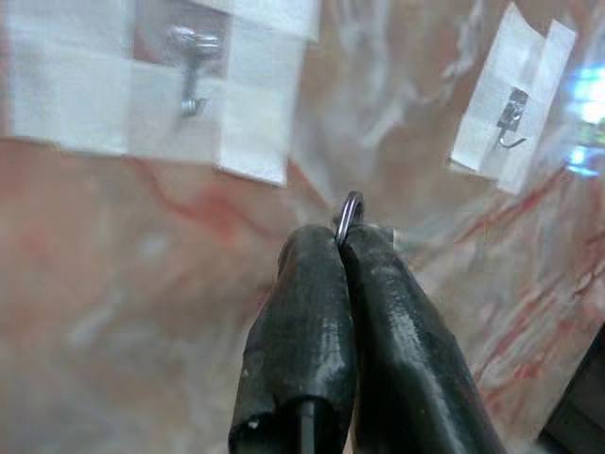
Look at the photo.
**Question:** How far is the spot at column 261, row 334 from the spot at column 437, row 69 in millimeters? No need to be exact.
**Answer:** approx 198 millimeters

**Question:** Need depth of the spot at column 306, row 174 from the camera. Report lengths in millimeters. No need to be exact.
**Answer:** About 192 millimeters.

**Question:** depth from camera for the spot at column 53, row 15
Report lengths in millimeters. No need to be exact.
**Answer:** Around 120 millimeters.

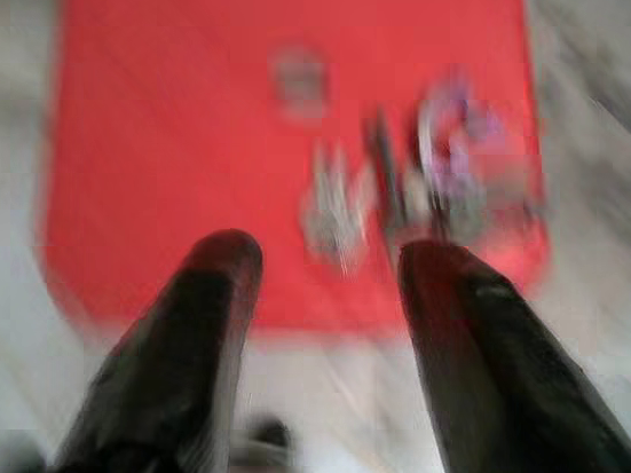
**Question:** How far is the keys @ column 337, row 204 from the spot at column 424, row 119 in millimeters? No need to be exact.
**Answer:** approx 67 millimeters

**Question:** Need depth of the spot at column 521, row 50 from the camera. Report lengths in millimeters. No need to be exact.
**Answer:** About 273 millimeters.

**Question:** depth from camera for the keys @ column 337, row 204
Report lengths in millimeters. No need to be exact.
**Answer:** Around 242 millimeters.

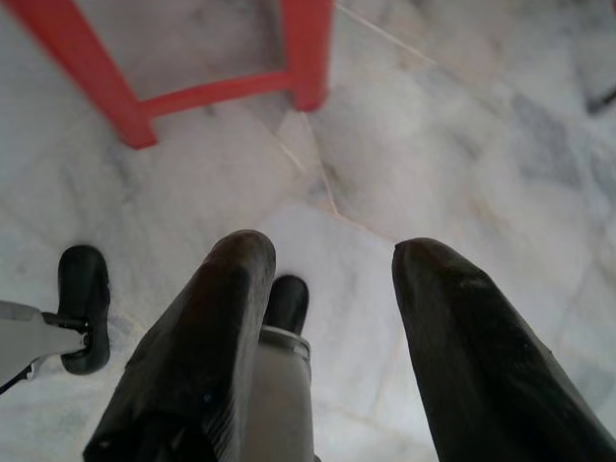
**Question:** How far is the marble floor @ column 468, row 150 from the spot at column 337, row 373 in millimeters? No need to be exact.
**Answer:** approx 438 millimeters

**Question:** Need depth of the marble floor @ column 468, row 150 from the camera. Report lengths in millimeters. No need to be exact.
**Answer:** About 680 millimeters.

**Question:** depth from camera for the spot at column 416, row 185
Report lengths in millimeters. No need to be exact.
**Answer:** Around 672 millimeters.

